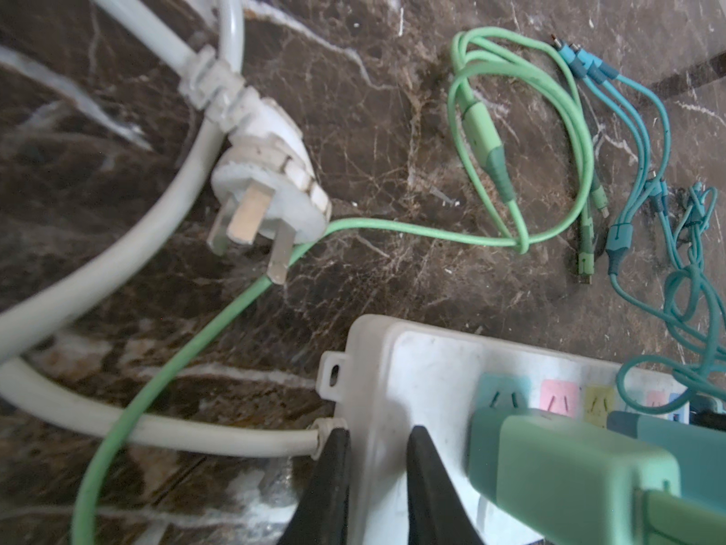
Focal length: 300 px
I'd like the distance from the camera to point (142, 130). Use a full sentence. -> Looking through the camera, point (142, 130) is about 89 mm away.
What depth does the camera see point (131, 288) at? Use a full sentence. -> In this image, the depth of point (131, 288) is roughly 88 mm.
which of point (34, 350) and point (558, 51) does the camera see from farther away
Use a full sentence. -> Comparing point (558, 51) and point (34, 350), the more distant object is point (558, 51).
